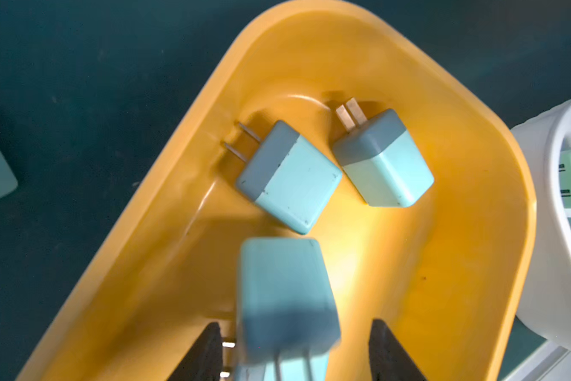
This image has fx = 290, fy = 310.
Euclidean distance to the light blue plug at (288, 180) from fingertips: 5.8 centimeters
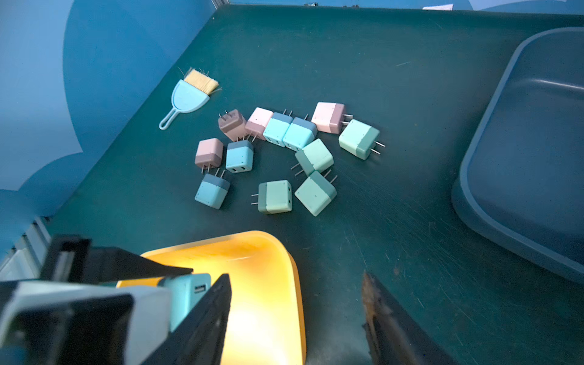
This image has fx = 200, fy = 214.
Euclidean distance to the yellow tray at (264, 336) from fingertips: 21.2 centimeters
